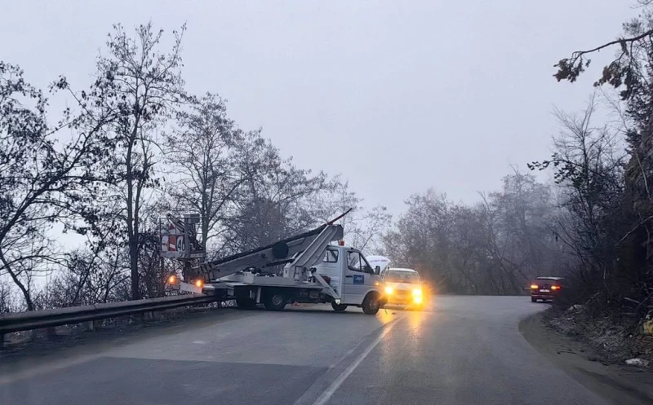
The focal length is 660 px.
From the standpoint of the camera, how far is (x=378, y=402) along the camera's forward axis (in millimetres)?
8070

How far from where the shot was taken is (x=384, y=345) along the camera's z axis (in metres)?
13.8

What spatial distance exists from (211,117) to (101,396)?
24449 mm

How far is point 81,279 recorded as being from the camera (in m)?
20.0

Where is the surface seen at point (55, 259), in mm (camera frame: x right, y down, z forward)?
(-7356, 1549, 17812)

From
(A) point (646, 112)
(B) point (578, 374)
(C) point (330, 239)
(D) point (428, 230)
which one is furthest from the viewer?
(D) point (428, 230)

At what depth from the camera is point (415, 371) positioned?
10.4m

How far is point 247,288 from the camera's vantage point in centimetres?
2331

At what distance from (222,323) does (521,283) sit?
50065mm

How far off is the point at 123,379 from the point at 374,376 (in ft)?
12.0

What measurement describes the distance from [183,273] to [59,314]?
985 cm

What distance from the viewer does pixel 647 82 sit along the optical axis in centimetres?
1936

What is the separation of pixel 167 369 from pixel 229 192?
2247cm

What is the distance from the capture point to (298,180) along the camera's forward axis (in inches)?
1559

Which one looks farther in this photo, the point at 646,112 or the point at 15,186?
the point at 646,112

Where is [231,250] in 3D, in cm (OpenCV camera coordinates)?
(-481, 244, 3325)

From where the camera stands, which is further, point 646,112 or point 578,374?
point 646,112

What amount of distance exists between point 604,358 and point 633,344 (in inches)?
37.2

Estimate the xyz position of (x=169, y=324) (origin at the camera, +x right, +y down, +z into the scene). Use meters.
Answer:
(-4.27, 3.32, 17.84)

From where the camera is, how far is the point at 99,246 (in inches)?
767

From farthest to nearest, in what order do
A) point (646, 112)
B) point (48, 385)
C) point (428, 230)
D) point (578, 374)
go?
point (428, 230) > point (646, 112) > point (578, 374) > point (48, 385)

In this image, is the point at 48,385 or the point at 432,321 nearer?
the point at 48,385

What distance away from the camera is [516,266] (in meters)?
63.9
